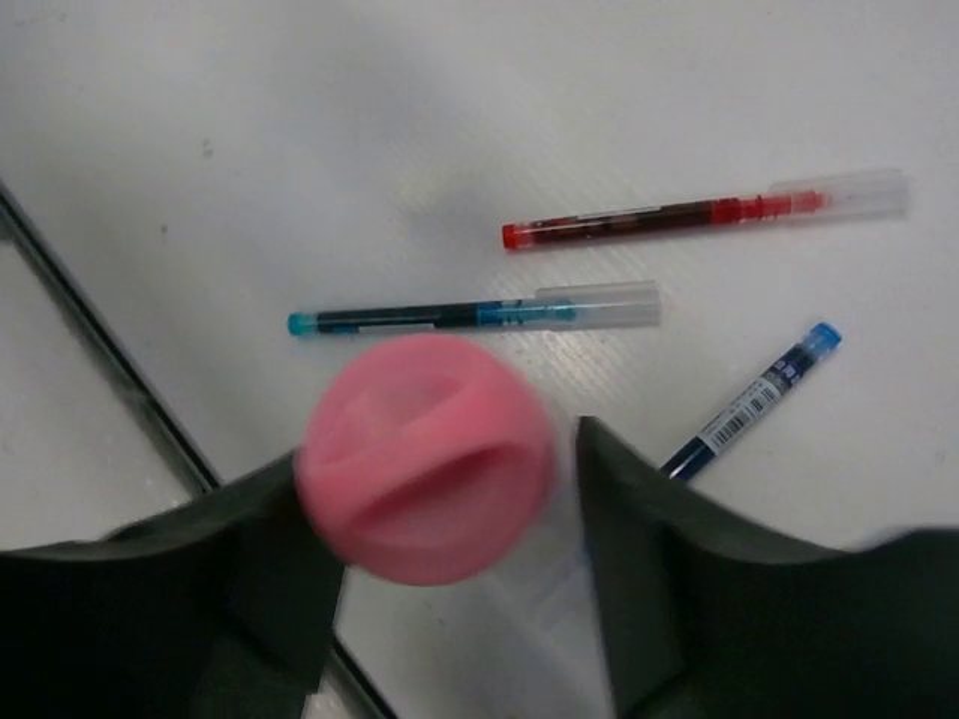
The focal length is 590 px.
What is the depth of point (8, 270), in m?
0.262
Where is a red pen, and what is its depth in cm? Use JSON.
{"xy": [877, 190], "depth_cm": 20.5}
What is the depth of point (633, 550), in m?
0.086
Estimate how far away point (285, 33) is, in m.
0.262
